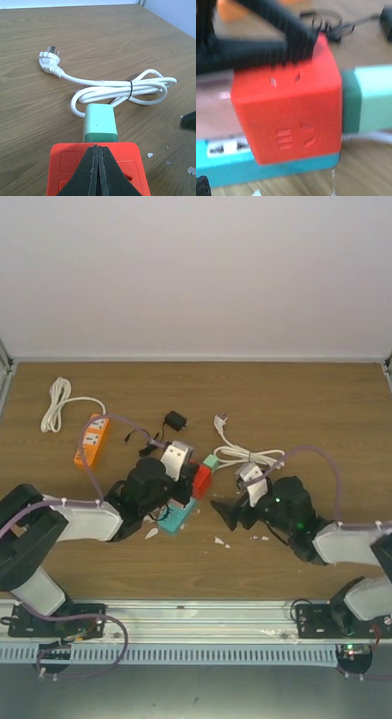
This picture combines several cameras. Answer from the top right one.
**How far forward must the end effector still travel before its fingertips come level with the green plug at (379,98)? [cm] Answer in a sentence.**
Ignoring sideways offset, the green plug at (379,98) is ahead of the fingertips along the tool axis by 6.4 cm.

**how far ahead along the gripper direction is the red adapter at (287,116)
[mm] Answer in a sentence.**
Ignoring sideways offset, the red adapter at (287,116) is ahead of the fingertips along the tool axis by 44 mm.

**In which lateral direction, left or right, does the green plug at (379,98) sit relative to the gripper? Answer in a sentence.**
Relative to the gripper, the green plug at (379,98) is on the right.

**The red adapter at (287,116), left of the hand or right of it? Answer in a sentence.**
To center on the red adapter at (287,116), the arm must translate left.

